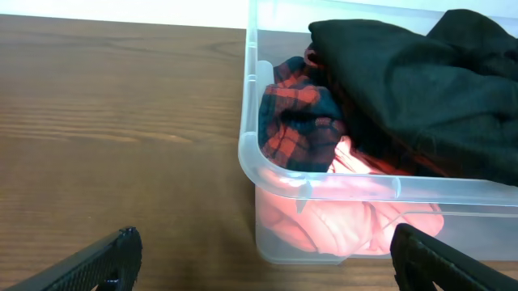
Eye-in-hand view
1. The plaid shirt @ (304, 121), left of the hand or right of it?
Right
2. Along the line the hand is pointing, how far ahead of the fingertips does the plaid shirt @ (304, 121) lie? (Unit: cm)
13.4 centimetres
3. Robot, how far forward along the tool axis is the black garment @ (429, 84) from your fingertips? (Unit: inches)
4.0 inches
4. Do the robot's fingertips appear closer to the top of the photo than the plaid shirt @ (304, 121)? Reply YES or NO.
NO
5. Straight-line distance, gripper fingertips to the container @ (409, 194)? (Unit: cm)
7.7 centimetres
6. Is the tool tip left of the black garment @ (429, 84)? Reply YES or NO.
YES
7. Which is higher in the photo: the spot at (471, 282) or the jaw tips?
The jaw tips
